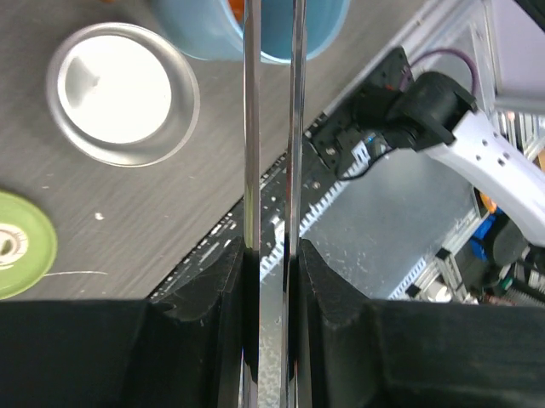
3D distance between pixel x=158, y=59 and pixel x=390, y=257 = 56.4 cm
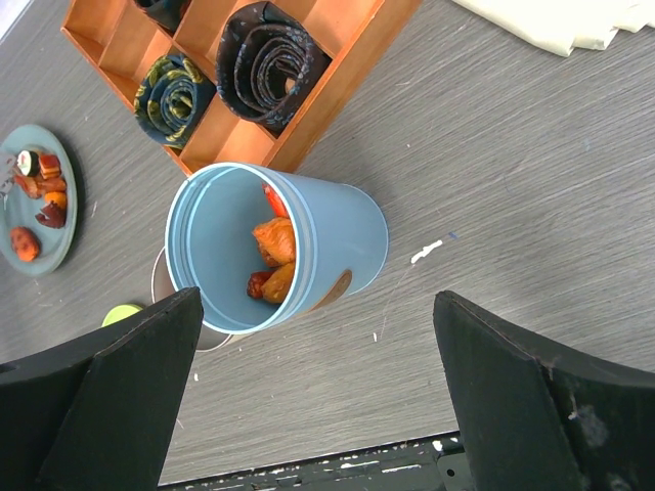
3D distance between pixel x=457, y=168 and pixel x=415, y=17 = 13.3 cm
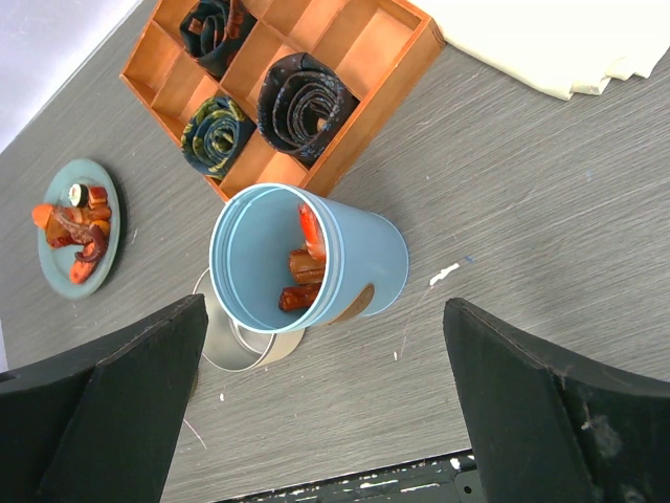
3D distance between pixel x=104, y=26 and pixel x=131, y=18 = 6.9 cm
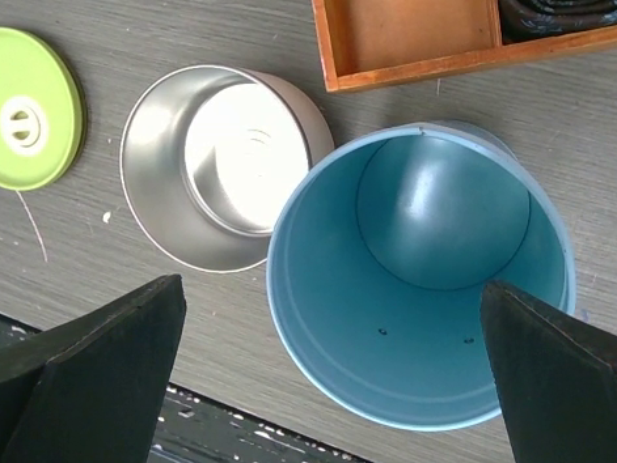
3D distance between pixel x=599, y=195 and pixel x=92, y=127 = 34.0 cm
